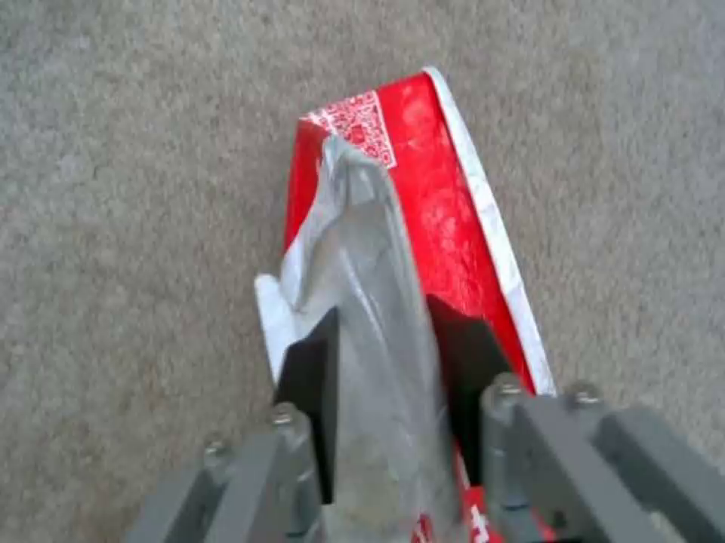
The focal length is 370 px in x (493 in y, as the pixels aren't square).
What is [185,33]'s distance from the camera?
14.7 cm

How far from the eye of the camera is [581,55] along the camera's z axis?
17.7 centimetres

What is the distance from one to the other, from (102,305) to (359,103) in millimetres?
107

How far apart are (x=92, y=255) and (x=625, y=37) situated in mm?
246

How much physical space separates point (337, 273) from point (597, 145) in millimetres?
132

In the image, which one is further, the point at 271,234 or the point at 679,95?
the point at 679,95

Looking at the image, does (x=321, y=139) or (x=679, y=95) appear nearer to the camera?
(x=321, y=139)

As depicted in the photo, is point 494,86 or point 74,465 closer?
point 74,465

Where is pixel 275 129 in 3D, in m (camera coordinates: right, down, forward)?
(-0.034, -0.040, 0.145)

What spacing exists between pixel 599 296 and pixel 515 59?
8.7cm

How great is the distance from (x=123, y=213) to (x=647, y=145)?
0.22m

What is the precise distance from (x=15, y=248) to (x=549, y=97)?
21.4cm

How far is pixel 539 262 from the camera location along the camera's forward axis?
0.496 ft

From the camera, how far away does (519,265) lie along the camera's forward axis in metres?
0.15

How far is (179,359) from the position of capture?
0.405 ft

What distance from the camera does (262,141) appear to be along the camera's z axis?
0.14m

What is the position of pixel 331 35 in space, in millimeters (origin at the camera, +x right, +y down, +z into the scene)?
(-13, -73, 157)

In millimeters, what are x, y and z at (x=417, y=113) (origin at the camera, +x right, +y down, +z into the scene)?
(21, -44, 144)

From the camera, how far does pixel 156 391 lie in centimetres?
12.1

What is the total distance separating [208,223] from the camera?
13.4cm

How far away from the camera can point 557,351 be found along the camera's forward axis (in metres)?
0.14
